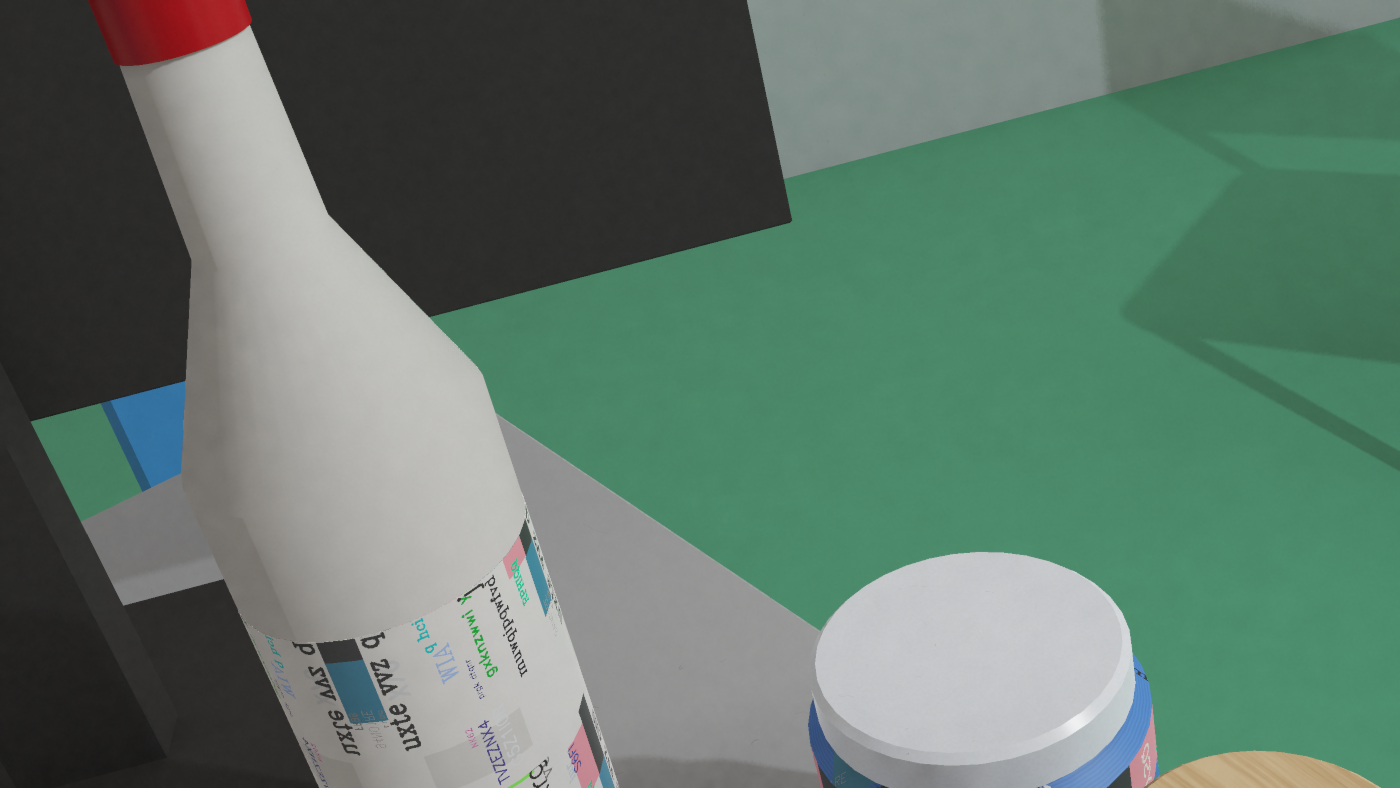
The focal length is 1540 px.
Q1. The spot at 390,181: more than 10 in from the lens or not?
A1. Yes.

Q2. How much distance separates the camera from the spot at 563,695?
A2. 15.8 in.

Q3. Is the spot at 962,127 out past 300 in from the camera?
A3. No.

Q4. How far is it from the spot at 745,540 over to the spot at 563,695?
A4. 61.6 in.

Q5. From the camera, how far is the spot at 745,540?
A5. 77.1 in.

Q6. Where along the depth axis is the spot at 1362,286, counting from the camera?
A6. 85.3 in.

